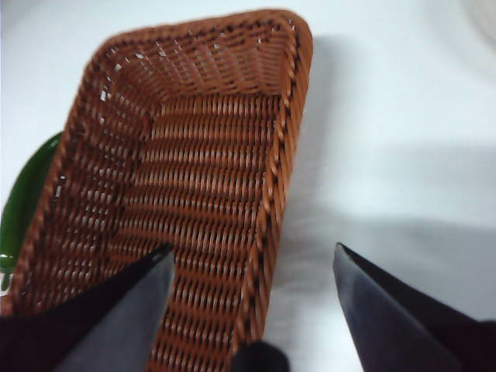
The basket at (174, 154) is located 0.182m from the end effector's fingertips.
